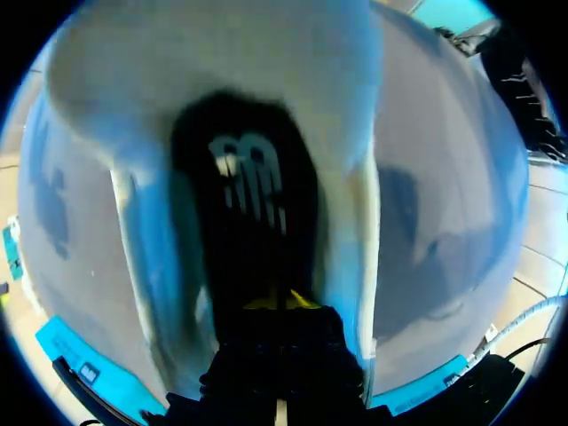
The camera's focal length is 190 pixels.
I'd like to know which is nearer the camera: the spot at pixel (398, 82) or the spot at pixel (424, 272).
Closer: the spot at pixel (398, 82)
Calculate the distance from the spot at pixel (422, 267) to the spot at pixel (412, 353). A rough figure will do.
17 cm
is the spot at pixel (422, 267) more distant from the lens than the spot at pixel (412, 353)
No
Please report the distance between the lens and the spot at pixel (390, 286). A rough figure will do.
Maybe 14 cm.
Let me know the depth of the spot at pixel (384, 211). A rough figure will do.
Roughly 13 cm from the viewpoint.
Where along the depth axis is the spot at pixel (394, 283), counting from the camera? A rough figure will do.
14 cm from the camera.
